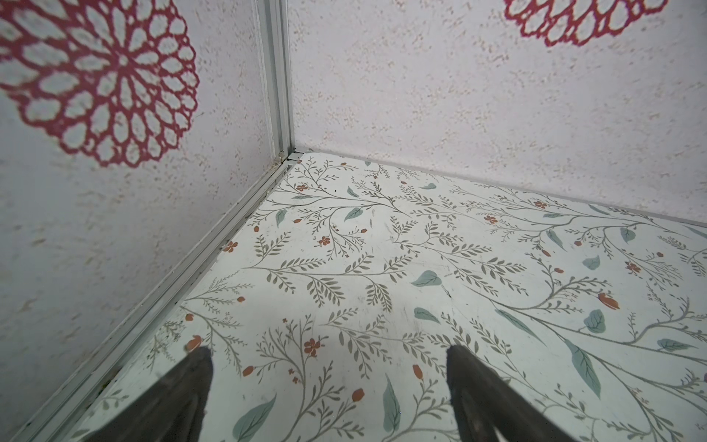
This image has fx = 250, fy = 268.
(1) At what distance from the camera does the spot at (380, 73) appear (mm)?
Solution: 386 mm.
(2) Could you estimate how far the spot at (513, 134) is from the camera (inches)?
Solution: 14.9 in.
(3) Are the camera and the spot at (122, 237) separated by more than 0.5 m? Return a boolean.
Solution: False
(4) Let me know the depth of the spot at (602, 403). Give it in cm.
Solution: 18.2 cm.
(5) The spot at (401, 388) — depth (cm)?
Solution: 18.6 cm.
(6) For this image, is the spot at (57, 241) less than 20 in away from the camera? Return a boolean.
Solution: True
